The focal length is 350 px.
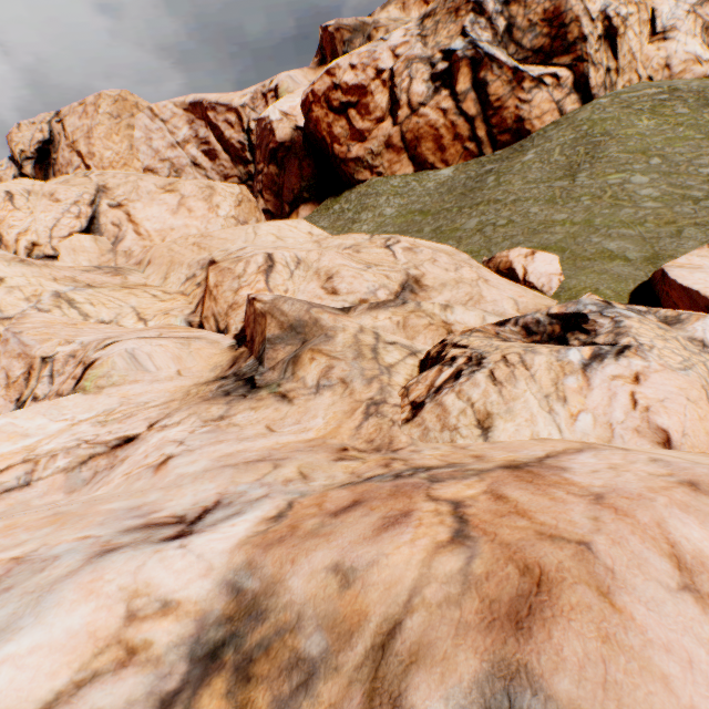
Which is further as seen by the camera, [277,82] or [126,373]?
[277,82]

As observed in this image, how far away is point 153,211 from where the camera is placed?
28.2 meters

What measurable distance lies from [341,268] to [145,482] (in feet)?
35.0

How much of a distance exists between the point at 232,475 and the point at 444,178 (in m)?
33.6

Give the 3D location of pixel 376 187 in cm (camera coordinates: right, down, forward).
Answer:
(206, -1587, 3375)

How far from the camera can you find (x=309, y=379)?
847 cm

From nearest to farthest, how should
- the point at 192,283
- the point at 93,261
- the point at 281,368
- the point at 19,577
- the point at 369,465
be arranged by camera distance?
the point at 19,577
the point at 369,465
the point at 281,368
the point at 192,283
the point at 93,261

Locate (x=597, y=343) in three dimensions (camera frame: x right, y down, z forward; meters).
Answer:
(4.34, -0.19, 6.32)

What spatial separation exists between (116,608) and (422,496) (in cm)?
240

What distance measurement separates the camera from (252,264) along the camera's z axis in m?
14.3

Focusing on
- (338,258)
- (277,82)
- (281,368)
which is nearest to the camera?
(281,368)

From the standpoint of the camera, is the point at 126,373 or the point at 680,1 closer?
the point at 126,373

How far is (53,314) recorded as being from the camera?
14297 mm

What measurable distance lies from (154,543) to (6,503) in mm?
5319

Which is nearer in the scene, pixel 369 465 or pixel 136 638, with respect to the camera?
pixel 136 638

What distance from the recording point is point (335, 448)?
19.3 feet

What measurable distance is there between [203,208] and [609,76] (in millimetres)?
37992

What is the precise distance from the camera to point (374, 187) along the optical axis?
3381 centimetres

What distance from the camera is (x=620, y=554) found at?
74.9 inches

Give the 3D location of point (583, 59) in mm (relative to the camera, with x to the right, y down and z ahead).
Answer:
(19279, -24880, 29875)

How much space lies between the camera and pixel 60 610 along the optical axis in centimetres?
250

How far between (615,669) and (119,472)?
7.22 metres

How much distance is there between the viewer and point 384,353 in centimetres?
930
